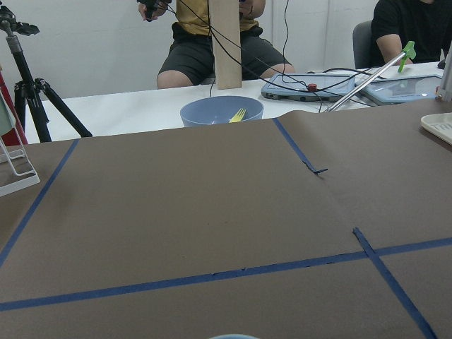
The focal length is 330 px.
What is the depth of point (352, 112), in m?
0.68
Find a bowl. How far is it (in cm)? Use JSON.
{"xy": [214, 109], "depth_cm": 84.0}
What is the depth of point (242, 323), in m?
0.28
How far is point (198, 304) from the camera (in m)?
0.30
